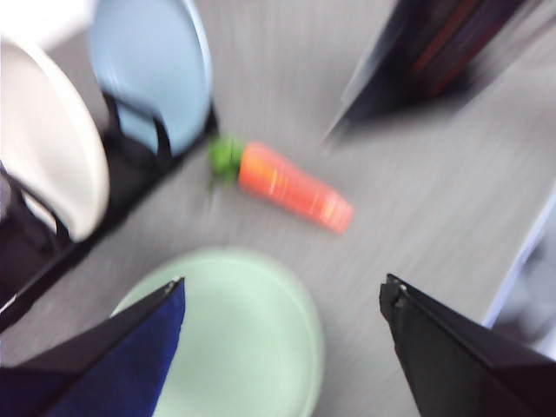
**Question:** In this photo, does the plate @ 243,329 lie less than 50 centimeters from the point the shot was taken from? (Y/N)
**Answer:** Y

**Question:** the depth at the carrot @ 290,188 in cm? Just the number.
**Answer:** 44.6

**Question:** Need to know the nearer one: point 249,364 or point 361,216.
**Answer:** point 249,364

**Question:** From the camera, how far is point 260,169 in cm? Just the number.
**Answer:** 44.3

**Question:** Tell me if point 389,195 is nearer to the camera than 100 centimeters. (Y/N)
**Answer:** Y

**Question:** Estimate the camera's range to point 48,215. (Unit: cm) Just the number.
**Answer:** 44.7

